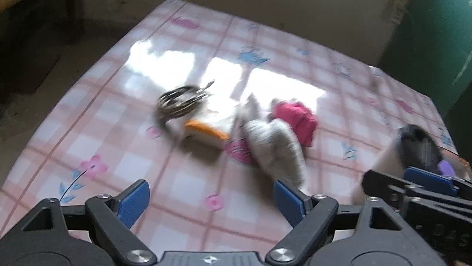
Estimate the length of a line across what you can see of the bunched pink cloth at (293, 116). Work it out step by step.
Actual span ≈ 6.2 cm
Edges: (279, 102), (313, 135)
Apparent span = sqrt((313 - 279)^2 + (135 - 102)^2) = 47 px
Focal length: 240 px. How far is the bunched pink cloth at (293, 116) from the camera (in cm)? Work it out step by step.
Distance from the camera = focal length * actual span / apparent span = 240 * 6.2 / 47 = 31.7 cm
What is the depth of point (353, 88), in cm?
43.5
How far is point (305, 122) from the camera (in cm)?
29.0
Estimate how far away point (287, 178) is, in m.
0.25
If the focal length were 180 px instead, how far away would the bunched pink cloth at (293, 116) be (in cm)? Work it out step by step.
Distance from the camera = focal length * actual span / apparent span = 180 * 6.2 / 47 = 23.7 cm
